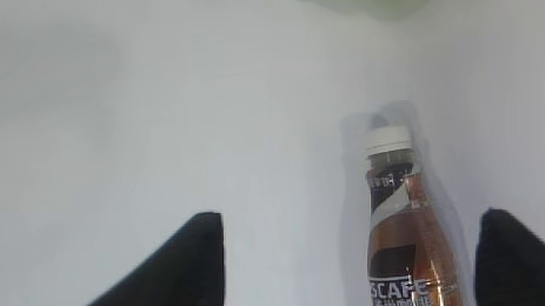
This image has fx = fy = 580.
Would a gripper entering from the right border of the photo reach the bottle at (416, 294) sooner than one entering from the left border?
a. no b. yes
b

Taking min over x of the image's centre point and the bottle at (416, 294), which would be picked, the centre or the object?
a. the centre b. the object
a

